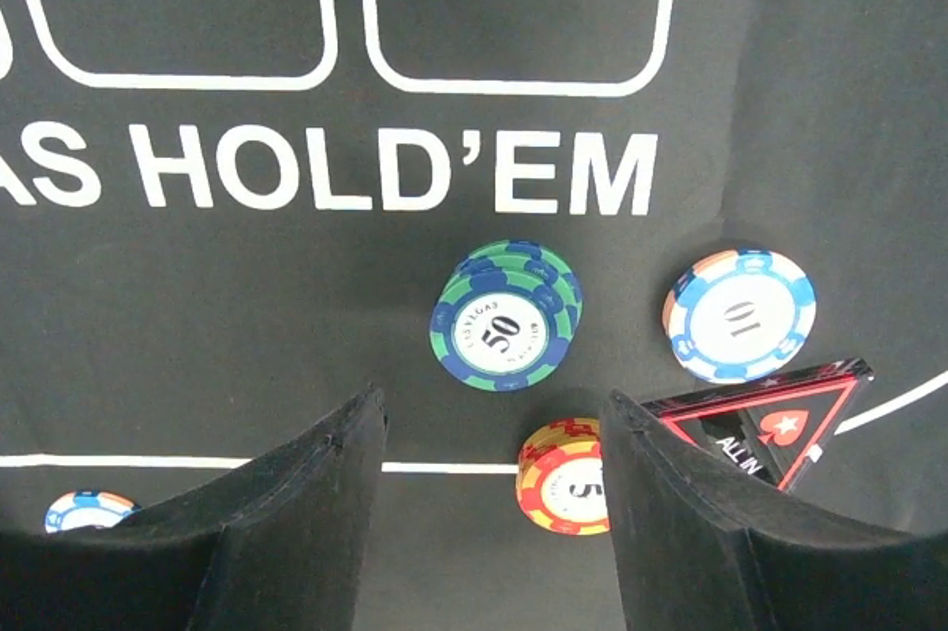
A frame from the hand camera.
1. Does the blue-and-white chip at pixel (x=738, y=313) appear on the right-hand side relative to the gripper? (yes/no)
yes
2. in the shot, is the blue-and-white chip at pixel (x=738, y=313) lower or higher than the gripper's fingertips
higher
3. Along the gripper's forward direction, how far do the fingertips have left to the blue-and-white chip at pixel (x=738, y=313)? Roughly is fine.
3 centimetres
